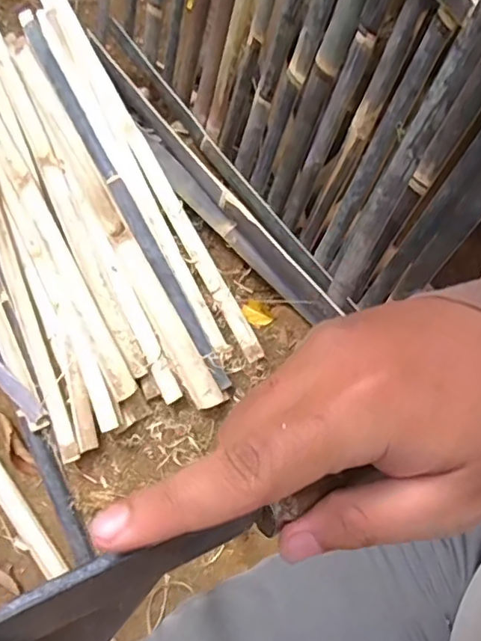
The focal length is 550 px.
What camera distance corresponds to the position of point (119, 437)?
89.8 cm

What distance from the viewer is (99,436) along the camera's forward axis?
0.89 m

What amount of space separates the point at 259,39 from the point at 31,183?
49.1cm

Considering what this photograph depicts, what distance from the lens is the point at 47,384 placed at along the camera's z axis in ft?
3.04

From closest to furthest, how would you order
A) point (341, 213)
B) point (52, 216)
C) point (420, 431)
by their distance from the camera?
point (420, 431) → point (341, 213) → point (52, 216)

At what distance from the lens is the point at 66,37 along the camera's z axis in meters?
1.21

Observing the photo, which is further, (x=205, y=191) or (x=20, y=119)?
(x=20, y=119)

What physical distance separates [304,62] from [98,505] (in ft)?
2.39

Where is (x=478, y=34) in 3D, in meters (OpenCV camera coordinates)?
(0.239, -0.282, 0.575)

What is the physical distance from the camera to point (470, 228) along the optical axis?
69.1 cm

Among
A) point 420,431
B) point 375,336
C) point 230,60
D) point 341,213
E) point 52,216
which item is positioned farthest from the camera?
point 52,216

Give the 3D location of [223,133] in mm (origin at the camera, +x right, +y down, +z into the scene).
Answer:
(-27, -327, 1039)

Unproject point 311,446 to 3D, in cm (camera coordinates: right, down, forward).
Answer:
(2.2, 3.9, 16.5)

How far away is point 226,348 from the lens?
92.7cm

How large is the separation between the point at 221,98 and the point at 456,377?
0.93 meters

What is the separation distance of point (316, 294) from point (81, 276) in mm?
421

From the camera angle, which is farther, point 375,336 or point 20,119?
point 20,119

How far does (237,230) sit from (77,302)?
30.3cm

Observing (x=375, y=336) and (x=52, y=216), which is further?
(x=52, y=216)

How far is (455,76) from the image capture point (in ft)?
1.97

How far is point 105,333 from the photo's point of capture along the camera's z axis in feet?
3.12

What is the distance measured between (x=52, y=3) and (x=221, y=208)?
1.965 ft

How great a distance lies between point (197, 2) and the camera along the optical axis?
3.271 ft
